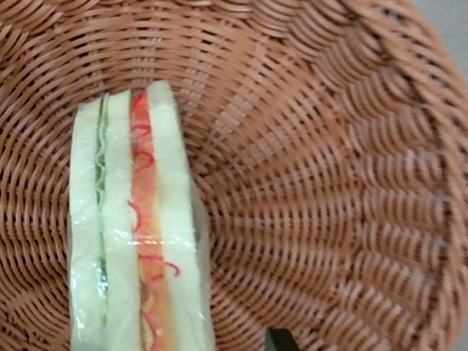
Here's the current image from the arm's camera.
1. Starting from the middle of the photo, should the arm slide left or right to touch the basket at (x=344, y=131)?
right
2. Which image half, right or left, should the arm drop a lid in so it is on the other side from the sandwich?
right
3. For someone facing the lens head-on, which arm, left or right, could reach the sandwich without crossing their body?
right
